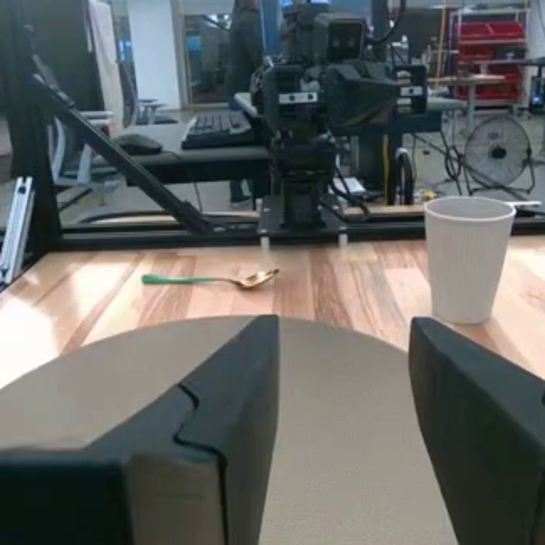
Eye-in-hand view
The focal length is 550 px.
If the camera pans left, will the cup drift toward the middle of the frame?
No.
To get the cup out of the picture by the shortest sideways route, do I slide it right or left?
Right.
